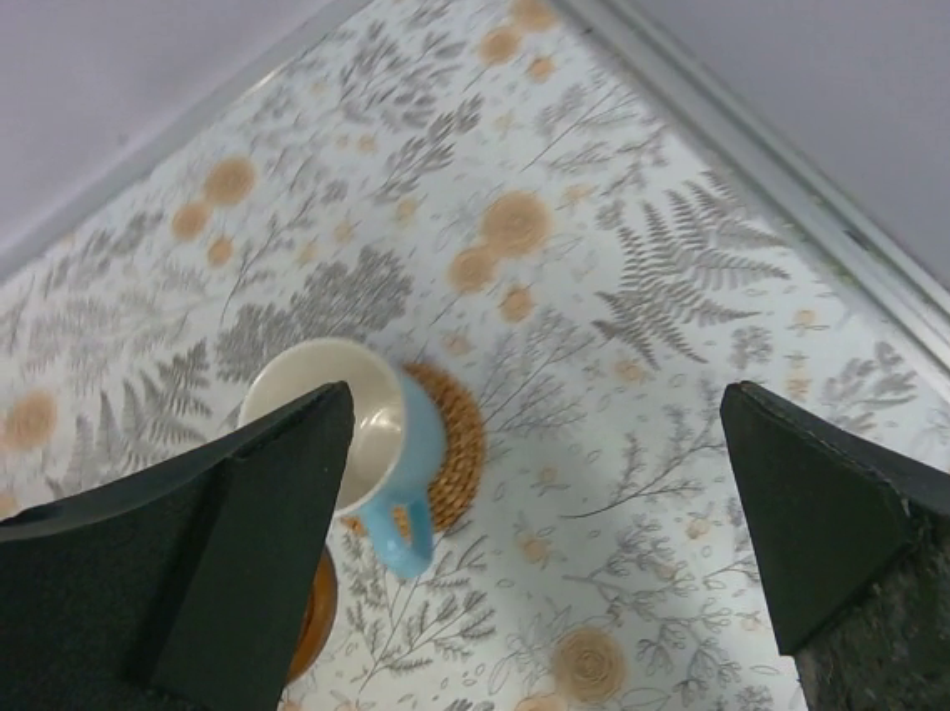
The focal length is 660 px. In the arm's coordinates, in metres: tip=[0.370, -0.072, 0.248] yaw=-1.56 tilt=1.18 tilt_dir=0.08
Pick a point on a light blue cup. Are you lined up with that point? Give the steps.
Light blue cup: at (379, 443)
Spot straight below the gripper: (614, 473)
Offset right in the picture ≈ -0.136 m
Offset up in the picture ≈ 0.018 m
Picture right, in the arm's axes = (cos(yaw), sin(yaw)) = (cos(-1.56), sin(-1.56)) = (0.011, -1.000)
Picture up, in the arm's axes = (-sin(yaw), cos(yaw)) = (1.000, 0.011)
Move = offset right × picture right + offset up × picture up = -0.136 × (0.011, -1.000) + 0.018 × (1.000, 0.011) = (0.017, 0.136) m
Goal = tip + move = (0.370, -0.072) + (0.017, 0.136) = (0.387, 0.064) m
Distance to move = √(0.017² + 0.136²) = 0.137 m
Lined up (within 0.02 m)? 0.137 ≥ 0.02, so no
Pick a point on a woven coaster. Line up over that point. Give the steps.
Woven coaster: at (454, 486)
Spot straight below the gripper: (614, 473)
Offset right in the picture ≈ -0.093 m
Offset up in the picture ≈ -0.007 m
Picture right, in the arm's axes = (cos(yaw), sin(yaw)) = (cos(-1.56), sin(-1.56)) = (0.011, -1.000)
Picture up, in the arm's axes = (-sin(yaw), cos(yaw)) = (1.000, 0.011)
Move = offset right × picture right + offset up × picture up = -0.093 × (0.011, -1.000) + (-0.007) × (1.000, 0.011) = (-0.008, 0.093) m
Goal = tip + move = (0.370, -0.072) + (-0.008, 0.093) = (0.362, 0.021) m
Distance to move = √((-0.008)² + 0.093²) = 0.093 m
Lined up to begin with (within 0.02 m)? 0.093 ≥ 0.02, so no
